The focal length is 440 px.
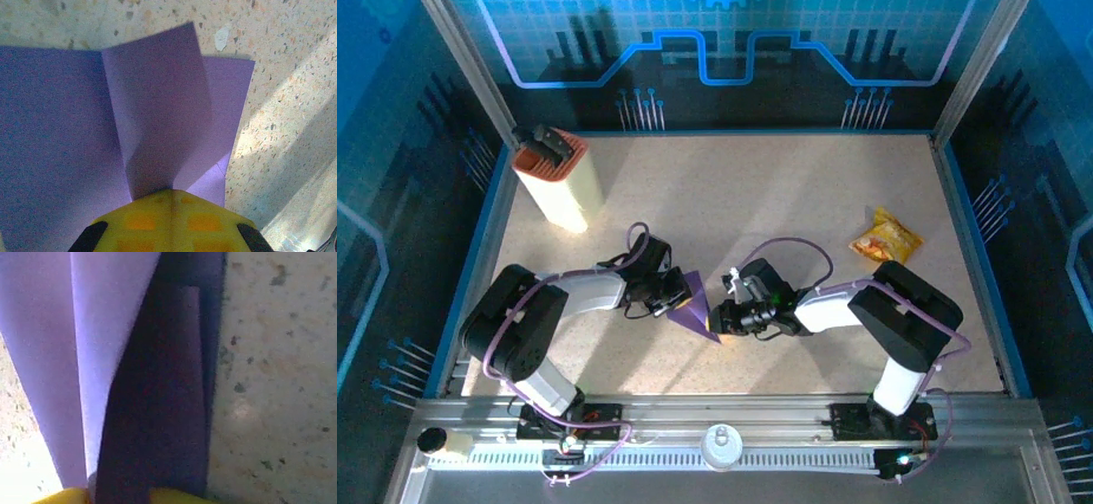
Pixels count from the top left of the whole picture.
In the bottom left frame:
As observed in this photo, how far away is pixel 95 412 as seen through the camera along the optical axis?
0.326 feet

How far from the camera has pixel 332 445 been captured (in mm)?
74

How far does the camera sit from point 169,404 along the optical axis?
92 mm

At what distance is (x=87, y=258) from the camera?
97 millimetres

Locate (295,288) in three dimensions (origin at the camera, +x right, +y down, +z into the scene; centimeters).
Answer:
(2.0, -1.5, 7.3)

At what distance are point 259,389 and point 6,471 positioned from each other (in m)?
0.107

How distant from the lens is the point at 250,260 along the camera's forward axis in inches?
3.05

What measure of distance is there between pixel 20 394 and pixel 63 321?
0.126 ft

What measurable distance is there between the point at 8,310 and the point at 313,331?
0.292 feet

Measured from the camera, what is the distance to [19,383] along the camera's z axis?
0.137m

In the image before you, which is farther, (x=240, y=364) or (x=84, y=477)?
(x=84, y=477)

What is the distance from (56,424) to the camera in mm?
118

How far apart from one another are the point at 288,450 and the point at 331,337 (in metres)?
0.021

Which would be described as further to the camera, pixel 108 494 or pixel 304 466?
pixel 108 494

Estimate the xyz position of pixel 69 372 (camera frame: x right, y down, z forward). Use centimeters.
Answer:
(-2.6, -0.1, 11.3)

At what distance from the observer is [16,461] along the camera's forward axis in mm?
146

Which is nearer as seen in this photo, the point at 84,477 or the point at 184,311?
the point at 184,311
